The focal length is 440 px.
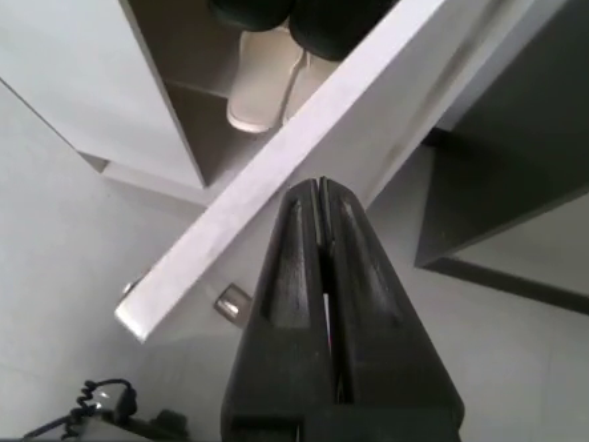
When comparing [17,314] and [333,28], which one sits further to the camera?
[17,314]

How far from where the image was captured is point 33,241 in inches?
38.14

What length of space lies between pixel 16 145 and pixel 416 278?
39.10 inches

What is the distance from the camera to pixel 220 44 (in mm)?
672

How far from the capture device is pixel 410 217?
40.45 inches

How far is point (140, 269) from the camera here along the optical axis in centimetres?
96.4

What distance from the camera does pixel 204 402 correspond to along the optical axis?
92.8 centimetres

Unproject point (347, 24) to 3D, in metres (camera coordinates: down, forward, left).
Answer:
(-0.174, 0.383, -0.047)

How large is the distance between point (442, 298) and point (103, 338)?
759 millimetres

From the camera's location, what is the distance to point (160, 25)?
66.1 cm

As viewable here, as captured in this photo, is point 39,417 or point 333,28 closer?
point 333,28

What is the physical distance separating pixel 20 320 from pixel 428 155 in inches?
39.64

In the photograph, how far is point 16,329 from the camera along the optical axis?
0.94 meters

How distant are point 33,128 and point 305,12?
0.90 m

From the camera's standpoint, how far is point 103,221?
98.5 centimetres

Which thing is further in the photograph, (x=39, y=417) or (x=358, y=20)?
(x=39, y=417)

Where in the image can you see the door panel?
(303, 165)

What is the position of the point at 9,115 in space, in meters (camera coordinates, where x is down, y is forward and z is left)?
(-0.257, 1.036, 0.692)
